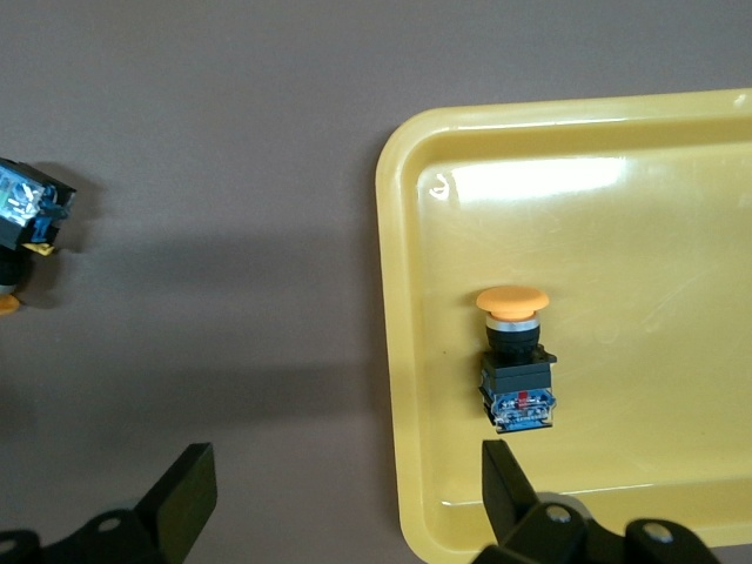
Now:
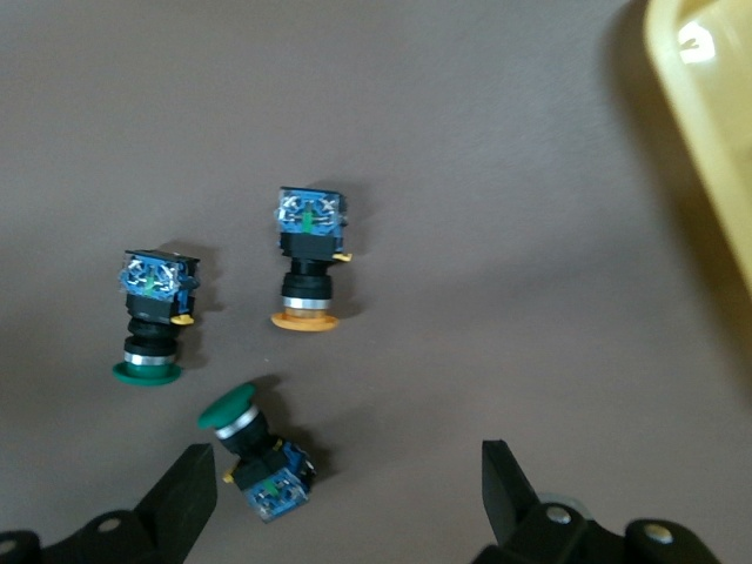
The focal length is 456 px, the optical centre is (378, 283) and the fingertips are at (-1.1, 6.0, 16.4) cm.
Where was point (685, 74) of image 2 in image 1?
[402, 208]
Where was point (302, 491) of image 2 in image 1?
out of view
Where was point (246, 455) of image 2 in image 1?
out of view
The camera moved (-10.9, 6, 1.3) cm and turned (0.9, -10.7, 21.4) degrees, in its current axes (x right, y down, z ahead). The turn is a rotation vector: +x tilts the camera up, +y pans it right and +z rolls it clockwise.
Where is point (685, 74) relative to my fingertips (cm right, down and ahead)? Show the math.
Same point in image 1: (402, 208)
Lens distortion: small
Without the rotation = (402, 208) rotated by (-0.9, 10.7, -21.4) degrees = (458, 194)
Disparity in x = 458 − 685 = -227 px
Pixels from centre = 458 − 378 = 80 px
Depth = (focal length × move right − pixels from centre × move ahead) / disparity = (456 × (-10.9) − 80 × 1.3) / (-227) = (-4970.4 − 104) / (-227) = -5074.4 / (-227) = 22.4 cm
Right of the camera ≈ 15.3 cm
Down from the camera ≈ -10.4 cm
From the fingertips = (right, down, depth) − fingertips = (15.3, -10.4, 22.4) − (-1.1, 6.0, 16.4) = (16.4, -16.4, 6.0) cm
If I closed now, would that point be between the fingertips? no
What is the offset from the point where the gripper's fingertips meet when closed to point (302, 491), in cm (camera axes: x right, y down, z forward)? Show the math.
Same point in image 1: out of view, so can't triangulate
Depth by eye ≈ 27.2 cm
Right of the camera = (x − centre x) × depth / focal length = (302 − 378) × 27.2 / 456 = -4.5 cm
Down from the camera = (y − centre y) × depth / focal length = (491 − 283) × 27.2 / 456 = 12.4 cm
From the fingertips = (right, down, depth) − fingertips = (-4.5, 12.4, 27.2) − (-1.1, 6.0, 16.4) = (-3.4, 6.4, 10.8) cm
If I closed now, would that point be between the fingertips? no
